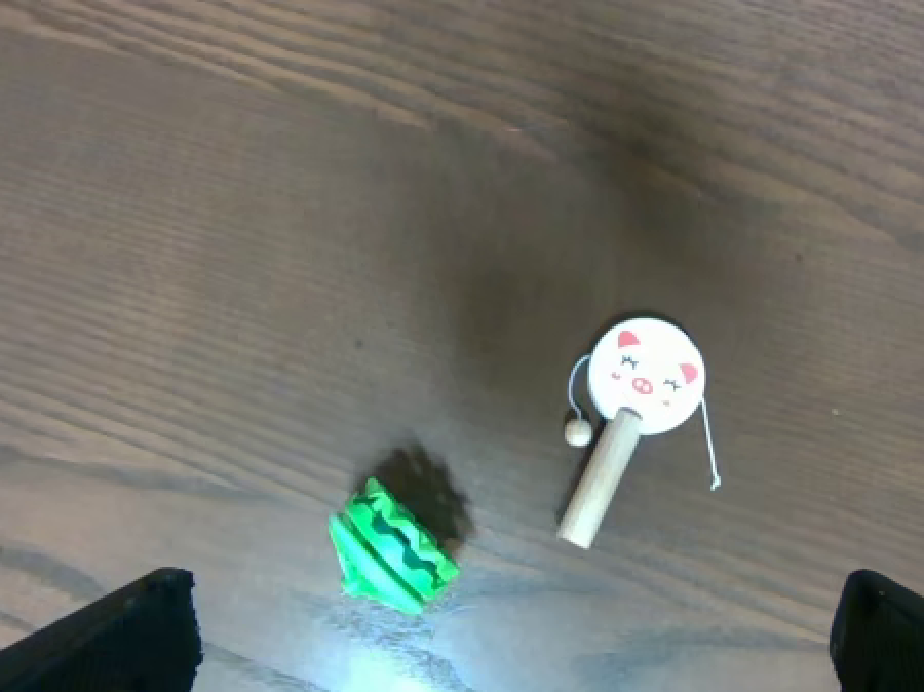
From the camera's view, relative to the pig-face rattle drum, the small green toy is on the left.
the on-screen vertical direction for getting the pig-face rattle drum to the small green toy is down
